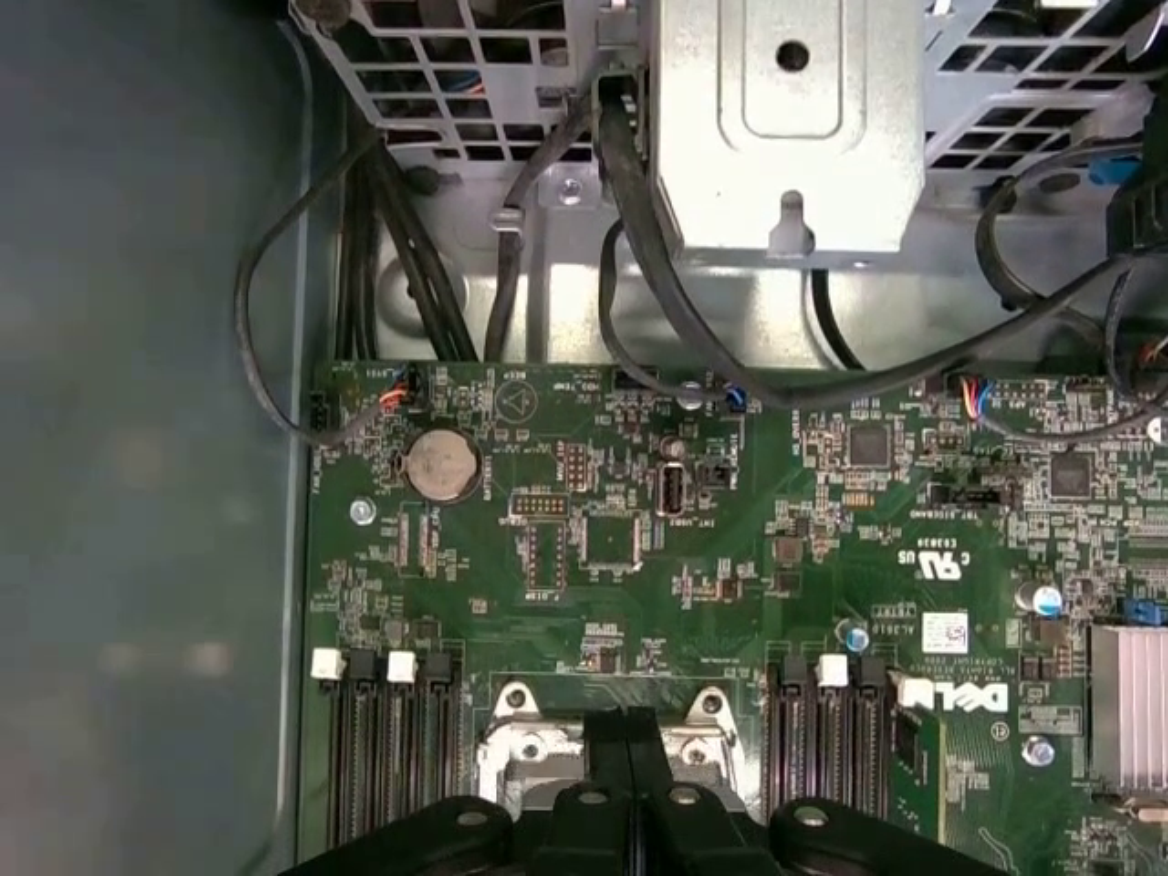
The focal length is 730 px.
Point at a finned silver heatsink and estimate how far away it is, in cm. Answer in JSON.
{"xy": [1128, 656], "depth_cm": 19.4}
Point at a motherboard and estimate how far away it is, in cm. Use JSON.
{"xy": [882, 606], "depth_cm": 20.6}
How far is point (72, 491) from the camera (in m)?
0.121
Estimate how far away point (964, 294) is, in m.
0.223
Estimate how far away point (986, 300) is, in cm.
22.3
